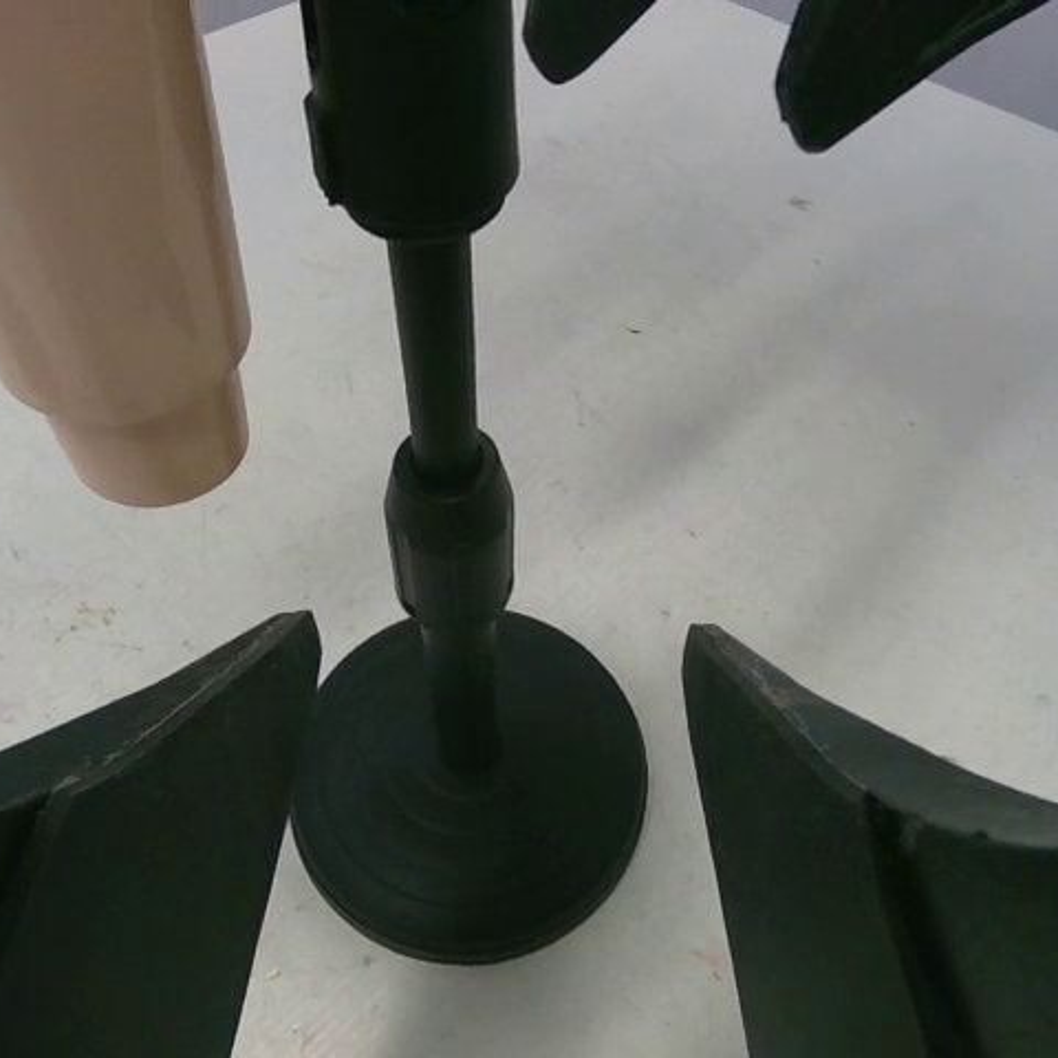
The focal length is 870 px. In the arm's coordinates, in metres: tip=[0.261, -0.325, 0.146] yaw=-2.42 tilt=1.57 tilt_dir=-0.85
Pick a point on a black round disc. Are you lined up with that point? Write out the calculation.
Black round disc: at (452, 869)
Spot straight below the gripper: (493, 870)
Gap right in the picture ≈ -0.012 m
Gap up in the picture ≈ 0.000 m
Picture right, in the arm's axes = (cos(yaw), sin(yaw)) = (cos(-2.42), sin(-2.42)) = (-0.751, -0.661)
Picture up, in the arm's axes = (-sin(yaw), cos(yaw)) = (0.661, -0.751)
Move = gap right * picture right + gap up * picture up = -0.012 * (-0.751, -0.661) + 0.000 * (0.661, -0.751) = (0.009, 0.008) m
New position = tip + move = (0.261, -0.325) + (0.009, 0.008) = (0.270, -0.317) m
Distance to move = sqrt(0.009^2 + 0.008^2) = 0.012 m
Lined up (within 0.02 m)? 0.012 < 0.02, so yes
